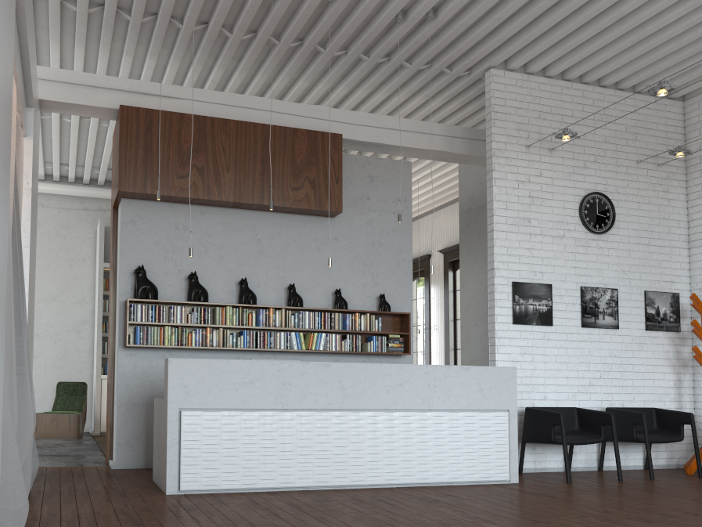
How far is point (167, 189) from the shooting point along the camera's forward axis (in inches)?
288

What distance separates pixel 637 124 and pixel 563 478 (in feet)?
14.7

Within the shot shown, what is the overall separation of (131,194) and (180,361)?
242 cm

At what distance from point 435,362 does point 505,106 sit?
7.07m

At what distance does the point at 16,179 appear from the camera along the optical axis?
5212mm

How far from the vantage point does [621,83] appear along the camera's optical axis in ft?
29.4

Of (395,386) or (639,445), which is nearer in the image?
(395,386)

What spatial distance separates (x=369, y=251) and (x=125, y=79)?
3398 millimetres

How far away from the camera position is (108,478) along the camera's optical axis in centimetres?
620

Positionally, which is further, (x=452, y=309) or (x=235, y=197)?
(x=452, y=309)

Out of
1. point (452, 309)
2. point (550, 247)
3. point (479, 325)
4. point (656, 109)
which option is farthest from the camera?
point (452, 309)

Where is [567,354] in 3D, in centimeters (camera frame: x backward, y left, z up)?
(-810, -244, -105)

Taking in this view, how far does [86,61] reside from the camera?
804 cm

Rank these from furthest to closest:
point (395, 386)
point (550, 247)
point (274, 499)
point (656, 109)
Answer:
point (656, 109) → point (550, 247) → point (395, 386) → point (274, 499)

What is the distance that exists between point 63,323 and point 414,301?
7.51 m

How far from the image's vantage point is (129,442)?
22.8ft

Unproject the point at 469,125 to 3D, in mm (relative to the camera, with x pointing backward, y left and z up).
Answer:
(-10051, -1646, 1889)

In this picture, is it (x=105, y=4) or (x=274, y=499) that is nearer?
(x=274, y=499)

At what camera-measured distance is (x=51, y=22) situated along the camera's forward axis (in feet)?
22.8

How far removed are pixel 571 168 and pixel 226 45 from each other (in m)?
4.19

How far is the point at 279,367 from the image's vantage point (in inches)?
235

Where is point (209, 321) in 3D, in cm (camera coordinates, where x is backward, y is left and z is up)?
(-741, 156, -63)

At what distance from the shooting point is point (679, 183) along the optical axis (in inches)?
361
